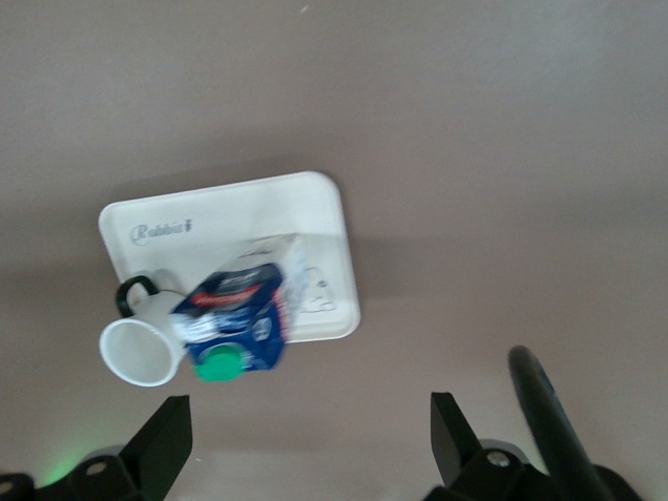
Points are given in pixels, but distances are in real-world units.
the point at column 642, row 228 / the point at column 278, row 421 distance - 54.4 centimetres.
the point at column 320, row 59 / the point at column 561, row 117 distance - 25.6 centimetres.
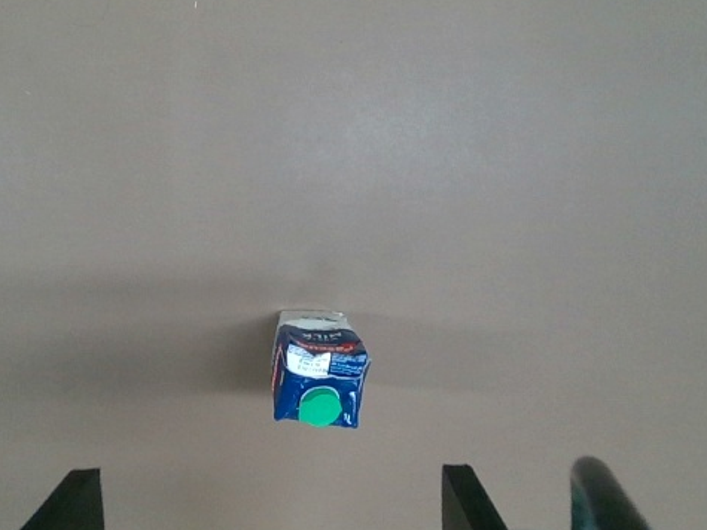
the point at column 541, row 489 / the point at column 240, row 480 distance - 36.2 centimetres.
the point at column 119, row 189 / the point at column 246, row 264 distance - 16.1 centimetres.
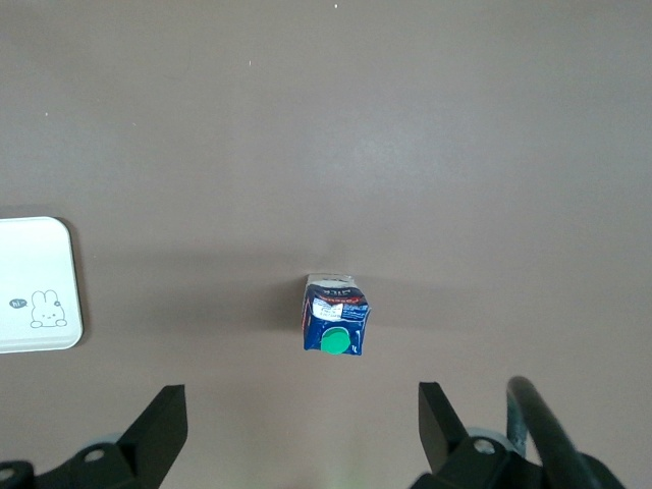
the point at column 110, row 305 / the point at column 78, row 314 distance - 5.4 centimetres.
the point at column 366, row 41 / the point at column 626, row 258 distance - 55.8 centimetres.
